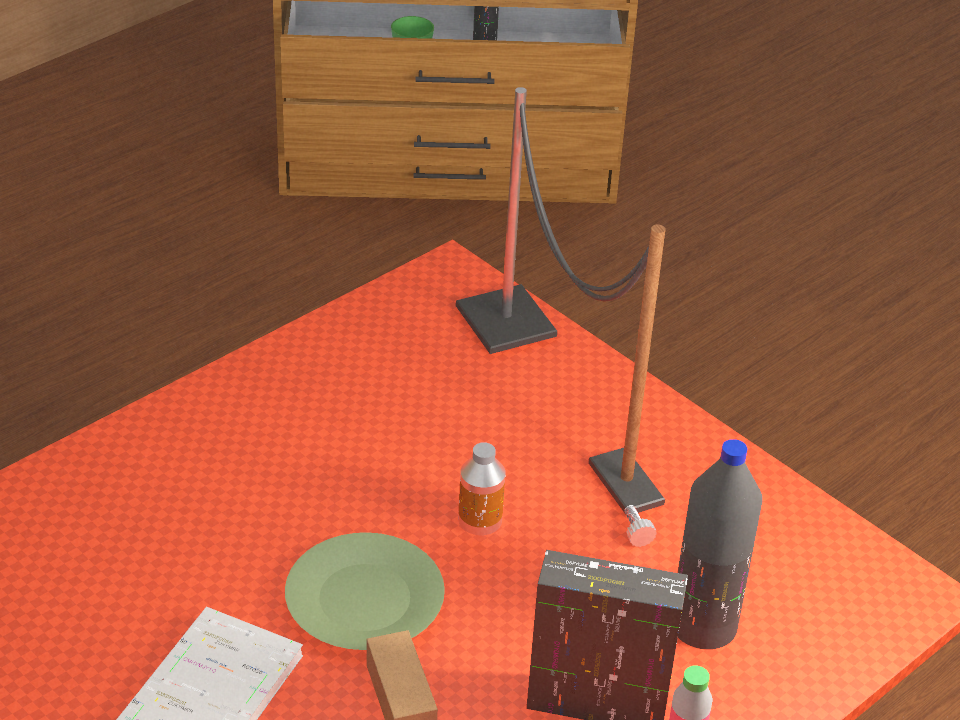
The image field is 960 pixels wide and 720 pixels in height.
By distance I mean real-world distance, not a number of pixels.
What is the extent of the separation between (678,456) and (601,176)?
1.616 metres

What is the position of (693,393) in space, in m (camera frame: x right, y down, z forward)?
(0.431, 0.068, 3.729)

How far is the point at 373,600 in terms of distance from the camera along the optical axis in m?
2.408

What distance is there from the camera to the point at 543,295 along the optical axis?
3.957m

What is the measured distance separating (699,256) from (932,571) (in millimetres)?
1678

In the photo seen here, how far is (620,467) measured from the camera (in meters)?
2.607

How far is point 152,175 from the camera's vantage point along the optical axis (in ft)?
13.914

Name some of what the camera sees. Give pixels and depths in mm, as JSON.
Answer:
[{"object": "box", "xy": [399, 678], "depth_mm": 2248}, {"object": "bolt", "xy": [639, 528], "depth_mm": 2485}]

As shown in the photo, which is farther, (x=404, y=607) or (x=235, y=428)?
(x=235, y=428)

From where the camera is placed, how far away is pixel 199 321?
384.0cm

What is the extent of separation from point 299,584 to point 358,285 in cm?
161.1

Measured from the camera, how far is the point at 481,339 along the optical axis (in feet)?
9.269

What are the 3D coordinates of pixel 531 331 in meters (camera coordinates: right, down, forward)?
(0.079, -0.044, 2.833)

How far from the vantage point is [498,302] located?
2885mm

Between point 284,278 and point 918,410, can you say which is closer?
point 918,410

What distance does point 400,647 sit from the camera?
7.499ft

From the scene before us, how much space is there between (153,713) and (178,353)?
1.606 m

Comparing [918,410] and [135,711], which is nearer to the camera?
[135,711]
